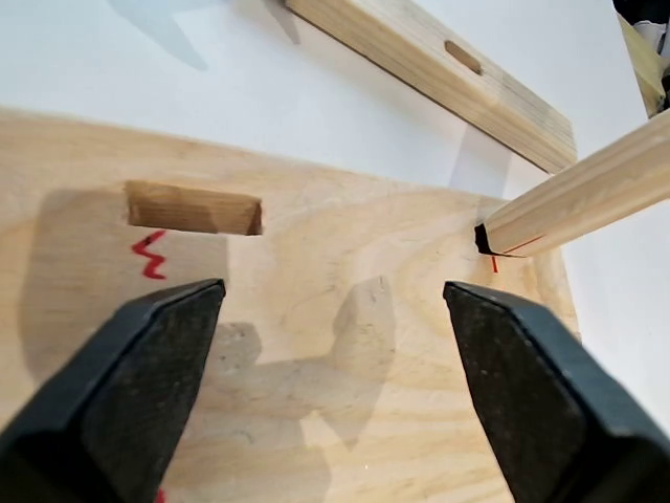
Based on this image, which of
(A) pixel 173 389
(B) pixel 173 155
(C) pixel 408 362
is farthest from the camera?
(C) pixel 408 362

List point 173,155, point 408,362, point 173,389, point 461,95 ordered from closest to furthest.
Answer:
point 173,389
point 173,155
point 408,362
point 461,95

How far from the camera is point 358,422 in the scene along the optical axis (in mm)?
108

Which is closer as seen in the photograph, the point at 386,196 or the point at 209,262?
the point at 209,262

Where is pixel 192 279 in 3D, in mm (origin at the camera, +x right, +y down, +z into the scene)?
(-42, 2, 94)

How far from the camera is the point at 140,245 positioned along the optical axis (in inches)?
3.51

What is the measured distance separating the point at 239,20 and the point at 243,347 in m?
0.140

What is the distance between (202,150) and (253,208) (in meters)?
0.023

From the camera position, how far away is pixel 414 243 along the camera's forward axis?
132 mm

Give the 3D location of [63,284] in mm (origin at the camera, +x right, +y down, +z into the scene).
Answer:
(-68, 3, 80)

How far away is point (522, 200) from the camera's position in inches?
5.38

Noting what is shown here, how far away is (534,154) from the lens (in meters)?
0.217

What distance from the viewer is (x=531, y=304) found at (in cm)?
7.1

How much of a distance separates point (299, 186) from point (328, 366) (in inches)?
2.52

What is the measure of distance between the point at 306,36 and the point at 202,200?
0.109m

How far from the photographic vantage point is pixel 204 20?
132 mm

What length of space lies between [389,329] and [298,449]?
0.051 m

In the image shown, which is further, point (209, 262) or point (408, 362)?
point (408, 362)

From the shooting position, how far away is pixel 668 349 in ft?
0.811

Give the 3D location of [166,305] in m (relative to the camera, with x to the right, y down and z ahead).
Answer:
(-0.038, 0.008, 0.072)

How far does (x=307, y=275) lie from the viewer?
110mm

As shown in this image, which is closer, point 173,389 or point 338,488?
point 173,389

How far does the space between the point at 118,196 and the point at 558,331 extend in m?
0.112
